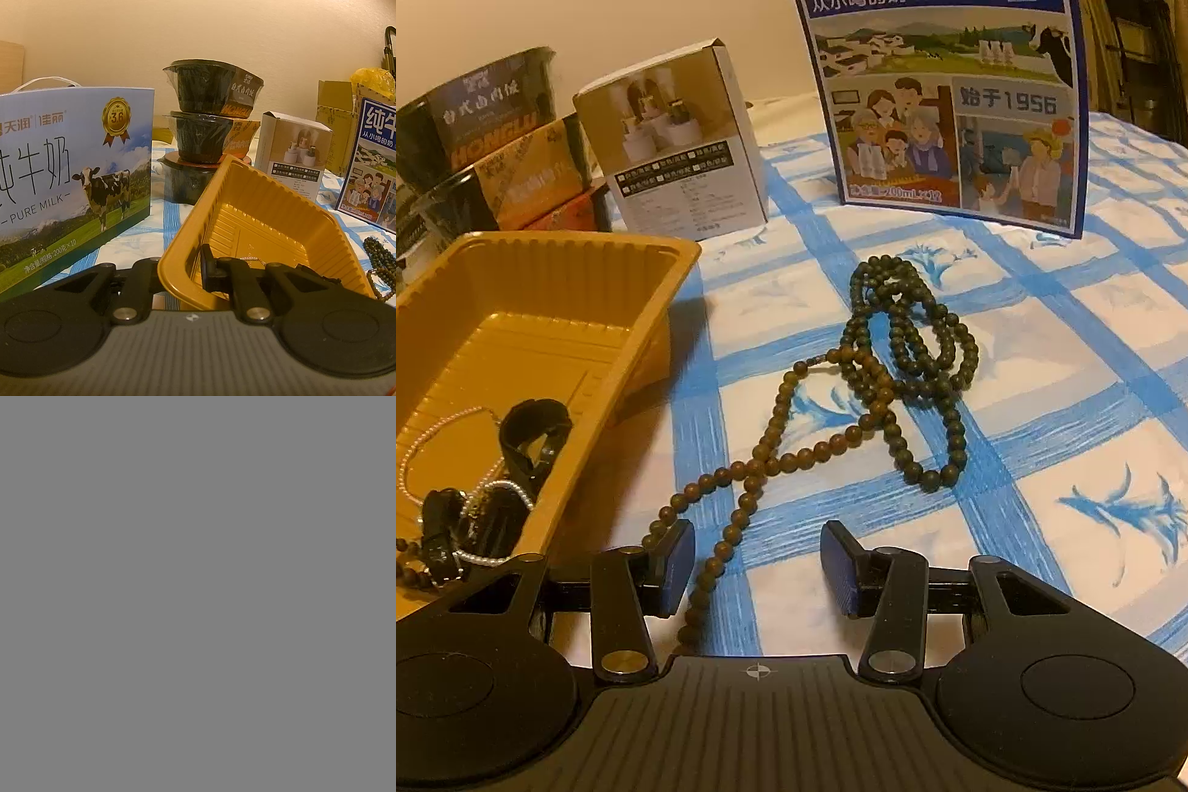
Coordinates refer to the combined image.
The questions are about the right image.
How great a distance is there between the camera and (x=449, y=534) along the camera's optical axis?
0.515ft

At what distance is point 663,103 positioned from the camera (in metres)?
0.32

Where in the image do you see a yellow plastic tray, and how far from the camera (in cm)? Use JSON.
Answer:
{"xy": [661, 262], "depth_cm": 28.4}

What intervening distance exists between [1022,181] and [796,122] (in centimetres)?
59.7

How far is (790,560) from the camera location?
0.553 ft

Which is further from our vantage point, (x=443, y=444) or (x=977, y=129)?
(x=977, y=129)

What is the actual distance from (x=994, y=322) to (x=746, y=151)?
0.843ft

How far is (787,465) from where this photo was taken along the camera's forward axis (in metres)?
0.20

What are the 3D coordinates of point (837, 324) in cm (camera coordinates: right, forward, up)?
(2.7, 27.2, 4.3)

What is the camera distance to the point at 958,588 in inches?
3.28

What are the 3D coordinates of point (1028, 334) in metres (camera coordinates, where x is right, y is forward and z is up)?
(0.135, 0.232, 0.037)

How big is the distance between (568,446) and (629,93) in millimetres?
316

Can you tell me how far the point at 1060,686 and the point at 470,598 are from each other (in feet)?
0.32

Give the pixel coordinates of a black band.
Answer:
[534,426]

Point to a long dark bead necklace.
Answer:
[887,365]

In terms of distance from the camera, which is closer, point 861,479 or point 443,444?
point 861,479

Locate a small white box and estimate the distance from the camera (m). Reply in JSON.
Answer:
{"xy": [679, 140], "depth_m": 0.343}

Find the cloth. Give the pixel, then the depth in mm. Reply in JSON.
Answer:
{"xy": [1093, 426], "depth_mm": 180}

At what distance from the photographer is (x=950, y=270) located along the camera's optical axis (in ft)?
0.95

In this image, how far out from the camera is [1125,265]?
0.26 m

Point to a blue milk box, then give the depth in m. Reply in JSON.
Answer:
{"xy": [953, 103], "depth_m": 0.285}

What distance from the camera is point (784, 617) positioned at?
0.15 meters

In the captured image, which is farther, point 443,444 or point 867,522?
point 443,444
